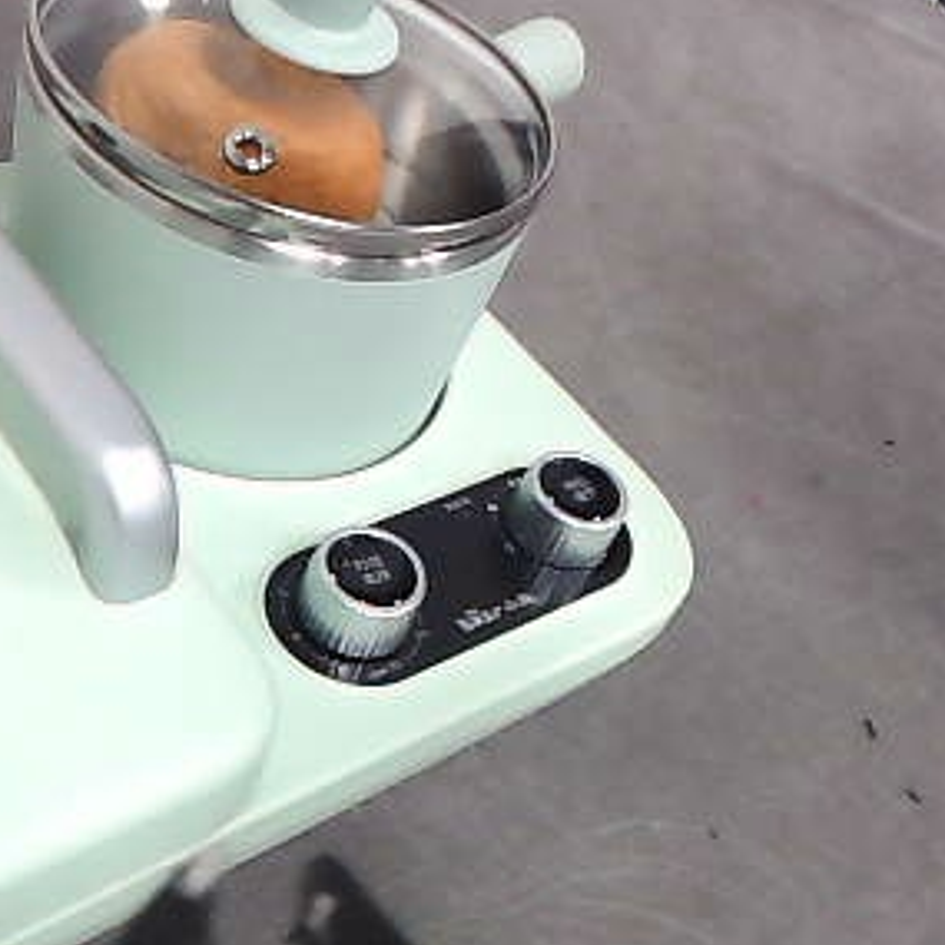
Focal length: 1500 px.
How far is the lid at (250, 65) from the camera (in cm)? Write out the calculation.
Actual span ≈ 14.2 cm
Opposite edges: (31, 21), (548, 125)
Apparent span = √((548 − 31)² + (125 − 21)²) = 527 px
Depth = focal length × actual span / apparent span = 1500 × 14.2 / 527 = 40.4 cm
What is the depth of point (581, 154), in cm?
72.7
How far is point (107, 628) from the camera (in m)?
0.37
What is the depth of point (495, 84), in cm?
43.0
